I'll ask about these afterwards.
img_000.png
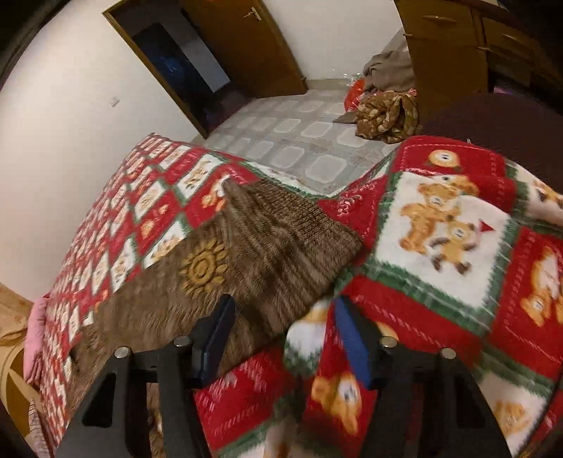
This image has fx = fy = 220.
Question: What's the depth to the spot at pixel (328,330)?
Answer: Approx. 11.6cm

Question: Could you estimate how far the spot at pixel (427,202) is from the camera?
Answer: Approx. 11.7cm

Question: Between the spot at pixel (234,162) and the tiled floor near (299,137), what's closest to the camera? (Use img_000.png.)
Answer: The spot at pixel (234,162)

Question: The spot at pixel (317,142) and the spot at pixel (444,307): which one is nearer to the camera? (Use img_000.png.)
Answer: The spot at pixel (444,307)

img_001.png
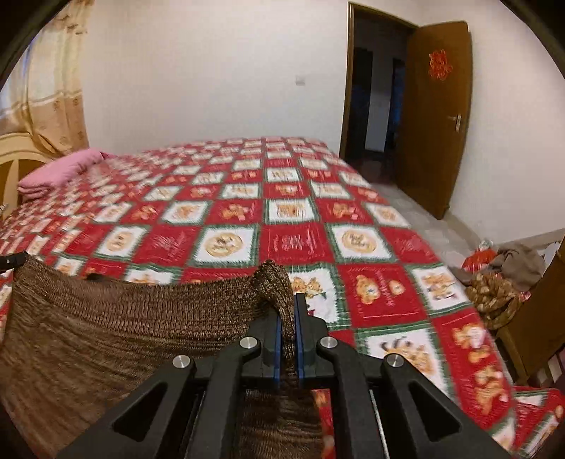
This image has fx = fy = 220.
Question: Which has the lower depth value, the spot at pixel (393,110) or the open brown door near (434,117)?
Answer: The open brown door near (434,117)

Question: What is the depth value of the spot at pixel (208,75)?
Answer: Approx. 134.4cm

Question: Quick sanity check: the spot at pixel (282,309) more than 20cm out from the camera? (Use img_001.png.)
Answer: No

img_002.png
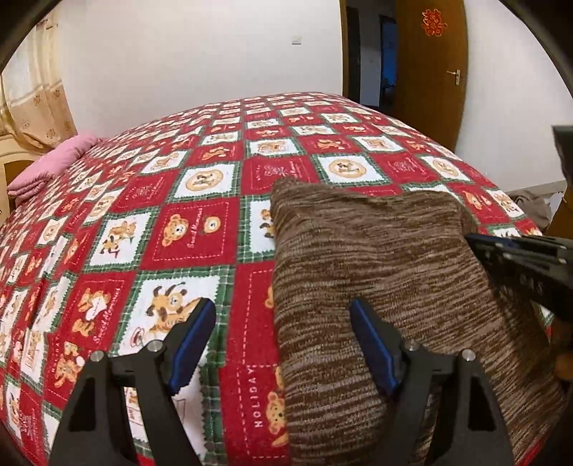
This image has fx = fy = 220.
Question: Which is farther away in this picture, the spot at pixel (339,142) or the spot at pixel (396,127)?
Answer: The spot at pixel (396,127)

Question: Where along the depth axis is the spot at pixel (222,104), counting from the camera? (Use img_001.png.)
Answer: Approx. 153.0cm

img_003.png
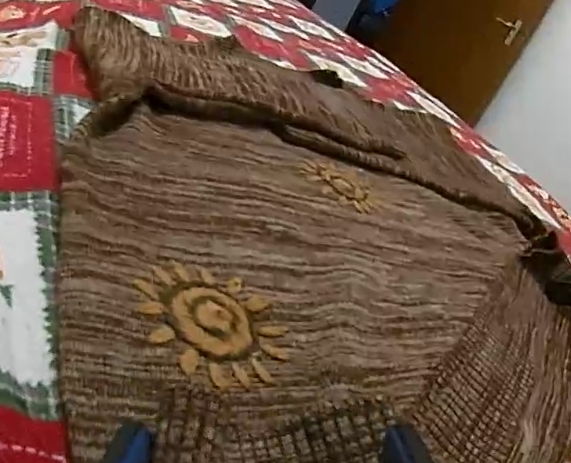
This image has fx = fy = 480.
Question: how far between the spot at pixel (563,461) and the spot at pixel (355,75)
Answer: Approx. 50.2cm

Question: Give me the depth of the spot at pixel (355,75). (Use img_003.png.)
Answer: Approx. 57.8cm

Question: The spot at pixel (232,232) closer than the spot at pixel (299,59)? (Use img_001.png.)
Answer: Yes

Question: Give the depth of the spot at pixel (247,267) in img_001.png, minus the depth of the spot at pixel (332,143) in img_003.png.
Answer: -4.1cm

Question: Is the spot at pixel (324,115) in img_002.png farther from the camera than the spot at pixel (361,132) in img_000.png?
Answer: No

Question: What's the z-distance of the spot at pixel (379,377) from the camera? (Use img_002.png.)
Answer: Approx. 6.8cm

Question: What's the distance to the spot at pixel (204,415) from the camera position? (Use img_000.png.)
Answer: Approx. 12.0cm

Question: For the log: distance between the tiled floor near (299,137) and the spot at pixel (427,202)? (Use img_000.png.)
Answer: Approx. 136.1cm

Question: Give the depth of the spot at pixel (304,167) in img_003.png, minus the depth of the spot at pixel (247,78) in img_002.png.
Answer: -106.1cm

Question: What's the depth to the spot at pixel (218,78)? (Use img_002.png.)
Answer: Approx. 127.7cm

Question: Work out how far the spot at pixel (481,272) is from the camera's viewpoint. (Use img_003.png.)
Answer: Approx. 26.1cm

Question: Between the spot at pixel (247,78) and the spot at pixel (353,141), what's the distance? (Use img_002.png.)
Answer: Approx. 146.7cm

